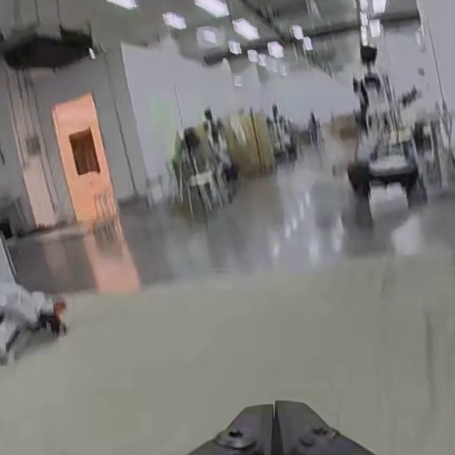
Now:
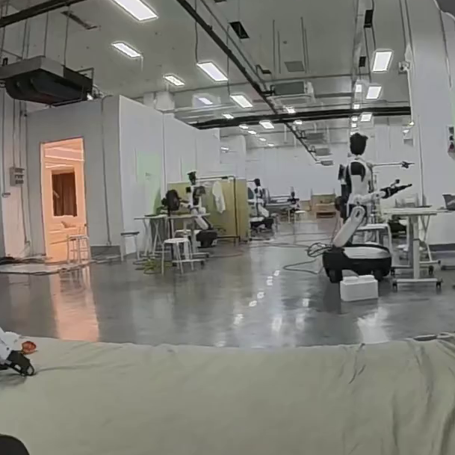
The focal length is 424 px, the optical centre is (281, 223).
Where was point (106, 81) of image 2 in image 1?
[105, 33]
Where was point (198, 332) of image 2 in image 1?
[236, 266]
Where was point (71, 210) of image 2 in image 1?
[93, 167]
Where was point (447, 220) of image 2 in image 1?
out of view
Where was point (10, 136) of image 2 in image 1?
[19, 108]
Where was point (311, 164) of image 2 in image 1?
[327, 84]
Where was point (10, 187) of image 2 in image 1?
[29, 158]
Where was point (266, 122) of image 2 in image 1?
[275, 48]
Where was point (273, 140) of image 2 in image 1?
[285, 65]
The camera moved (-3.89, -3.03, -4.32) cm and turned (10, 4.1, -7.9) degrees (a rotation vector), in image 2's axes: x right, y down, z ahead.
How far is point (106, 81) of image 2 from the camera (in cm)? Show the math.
In image 1: (105, 33)
Lens distortion: too large to triangulate
Depth by eye ≈ 718.9 cm
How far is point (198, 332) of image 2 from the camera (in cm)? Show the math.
In image 1: (236, 266)
Lens distortion: small
Without the rotation = (236, 266) rotated by (-10, -4.1, 7.9) degrees = (192, 334)
Parallax in x = 192 − 198 = -6 px, too small to triangulate
Depth by eye ≈ 304.4 cm
